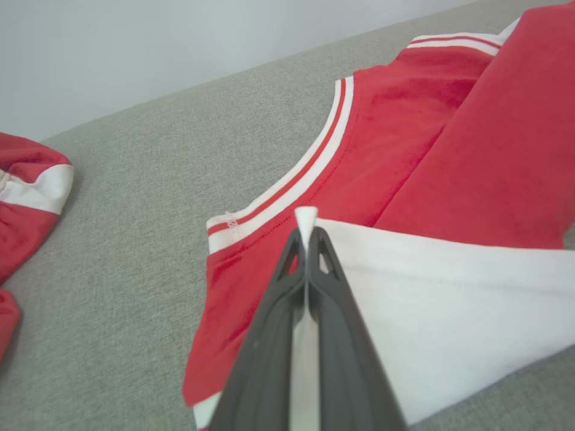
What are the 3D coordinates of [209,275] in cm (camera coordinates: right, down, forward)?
(-3.6, 2.8, 13.8)

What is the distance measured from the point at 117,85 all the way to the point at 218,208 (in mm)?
374

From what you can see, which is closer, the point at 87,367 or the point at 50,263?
the point at 87,367

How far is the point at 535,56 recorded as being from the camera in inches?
5.92

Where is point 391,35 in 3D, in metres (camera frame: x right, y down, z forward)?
(0.110, -0.191, 0.296)

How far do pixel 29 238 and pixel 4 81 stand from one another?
348mm

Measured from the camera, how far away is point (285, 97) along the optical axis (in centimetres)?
24.8

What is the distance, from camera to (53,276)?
17.6cm

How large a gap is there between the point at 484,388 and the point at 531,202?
0.08 m

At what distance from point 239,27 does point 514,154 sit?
419mm

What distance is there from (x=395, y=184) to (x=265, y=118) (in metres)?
0.13

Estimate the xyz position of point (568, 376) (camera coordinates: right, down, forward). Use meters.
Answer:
(0.103, 0.059, 0.099)

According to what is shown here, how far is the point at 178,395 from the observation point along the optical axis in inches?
4.80

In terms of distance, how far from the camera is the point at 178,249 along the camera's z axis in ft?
0.54

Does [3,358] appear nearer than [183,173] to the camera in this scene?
Yes

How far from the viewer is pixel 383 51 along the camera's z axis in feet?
0.89

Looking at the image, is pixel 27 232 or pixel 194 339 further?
pixel 27 232

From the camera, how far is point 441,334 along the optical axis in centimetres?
10.1

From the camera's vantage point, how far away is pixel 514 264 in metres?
0.11

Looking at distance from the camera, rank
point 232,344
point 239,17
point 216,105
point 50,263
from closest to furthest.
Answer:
point 232,344, point 50,263, point 216,105, point 239,17

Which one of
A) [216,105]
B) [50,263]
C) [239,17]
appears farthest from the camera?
[239,17]

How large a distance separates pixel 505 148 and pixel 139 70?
46.7 centimetres

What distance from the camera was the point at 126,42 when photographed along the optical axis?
393mm
